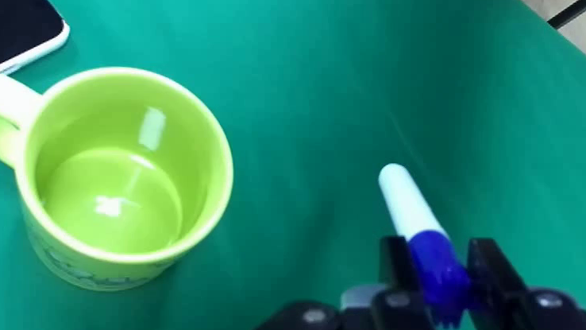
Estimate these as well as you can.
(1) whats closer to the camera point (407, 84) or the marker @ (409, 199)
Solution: The marker @ (409, 199)
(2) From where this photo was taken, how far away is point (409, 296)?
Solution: ~12.7 cm
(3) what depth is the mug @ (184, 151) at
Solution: ~30.0 cm
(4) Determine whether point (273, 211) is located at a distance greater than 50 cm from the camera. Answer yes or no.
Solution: No
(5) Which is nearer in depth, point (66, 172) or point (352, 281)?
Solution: Point (66, 172)
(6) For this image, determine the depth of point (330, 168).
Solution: ~39.0 cm
